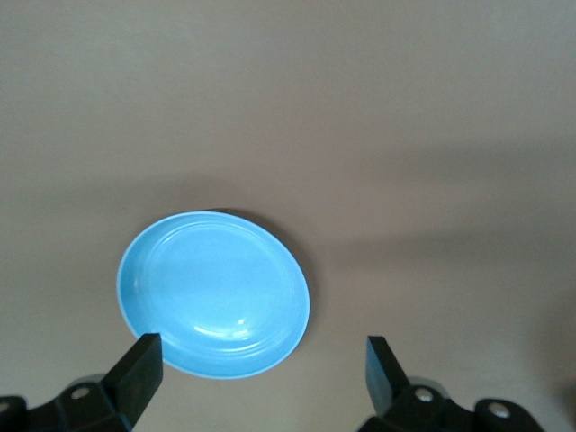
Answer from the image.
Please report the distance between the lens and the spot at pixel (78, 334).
42.0 cm
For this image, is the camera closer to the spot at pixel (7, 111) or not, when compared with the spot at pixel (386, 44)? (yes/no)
no
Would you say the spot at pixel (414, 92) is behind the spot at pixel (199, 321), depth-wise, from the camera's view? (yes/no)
no
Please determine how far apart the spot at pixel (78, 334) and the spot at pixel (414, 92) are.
45.8 cm
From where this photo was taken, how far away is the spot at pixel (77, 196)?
35.7 cm
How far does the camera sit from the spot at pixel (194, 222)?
34.9 cm
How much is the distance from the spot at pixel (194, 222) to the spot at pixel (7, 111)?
20.8 cm
